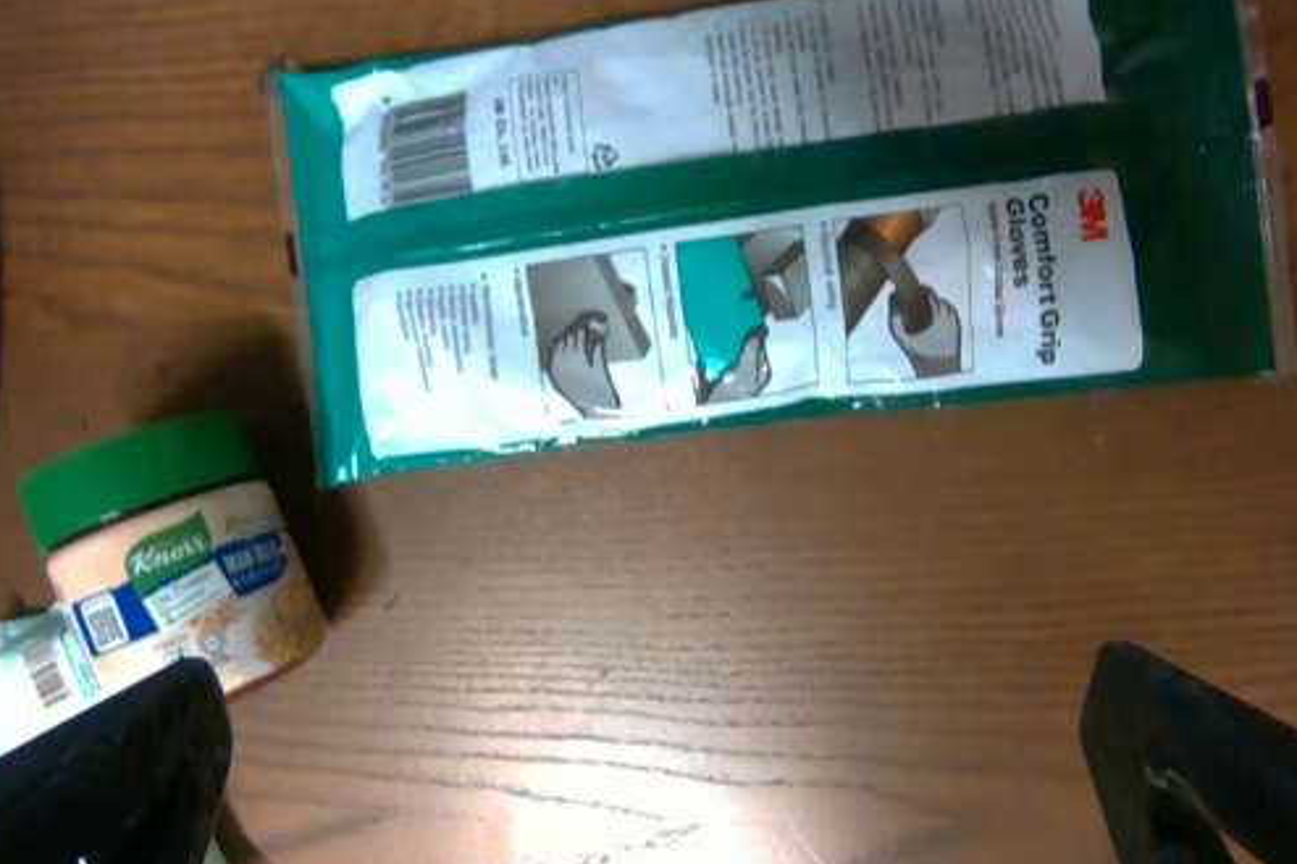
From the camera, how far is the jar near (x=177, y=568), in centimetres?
24.2 centimetres
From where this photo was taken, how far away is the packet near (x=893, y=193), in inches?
10.0 inches
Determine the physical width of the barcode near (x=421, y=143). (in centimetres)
2.9 centimetres
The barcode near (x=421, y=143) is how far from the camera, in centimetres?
27.7 centimetres
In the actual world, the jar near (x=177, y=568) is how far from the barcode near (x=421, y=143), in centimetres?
15.0 centimetres
